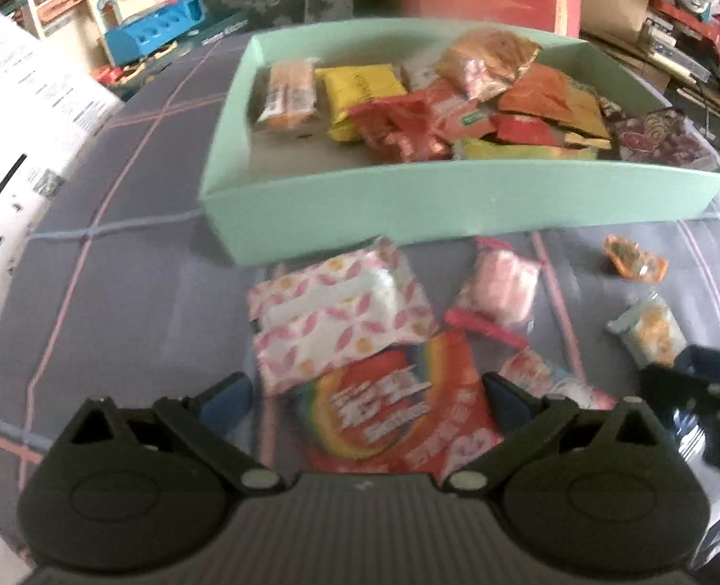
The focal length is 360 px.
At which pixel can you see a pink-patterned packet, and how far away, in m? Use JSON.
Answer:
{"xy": [340, 314], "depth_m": 0.163}

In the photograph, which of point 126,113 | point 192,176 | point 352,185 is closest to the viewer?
point 352,185

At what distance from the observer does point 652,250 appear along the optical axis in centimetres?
19.0

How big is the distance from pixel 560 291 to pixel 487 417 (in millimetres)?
97

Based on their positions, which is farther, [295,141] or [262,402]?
[295,141]

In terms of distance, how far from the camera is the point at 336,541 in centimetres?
4.5

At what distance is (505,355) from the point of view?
15.9 cm

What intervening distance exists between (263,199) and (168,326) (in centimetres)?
9.0

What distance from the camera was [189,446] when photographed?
6.8 centimetres

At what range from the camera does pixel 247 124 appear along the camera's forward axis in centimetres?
23.5

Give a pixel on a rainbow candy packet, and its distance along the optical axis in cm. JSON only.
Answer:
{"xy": [398, 414], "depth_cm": 13.2}

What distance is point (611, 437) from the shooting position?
0.064 m

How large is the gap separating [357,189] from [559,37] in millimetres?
354

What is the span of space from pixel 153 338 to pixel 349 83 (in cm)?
23.6

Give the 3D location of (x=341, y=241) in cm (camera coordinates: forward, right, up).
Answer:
(18.6, -1.0, 2.7)

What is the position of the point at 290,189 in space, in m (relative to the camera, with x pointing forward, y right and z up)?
(0.150, -0.031, 0.046)

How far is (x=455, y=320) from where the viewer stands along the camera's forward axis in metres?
0.161

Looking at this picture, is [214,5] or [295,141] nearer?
[295,141]

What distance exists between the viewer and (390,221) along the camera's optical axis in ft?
0.582
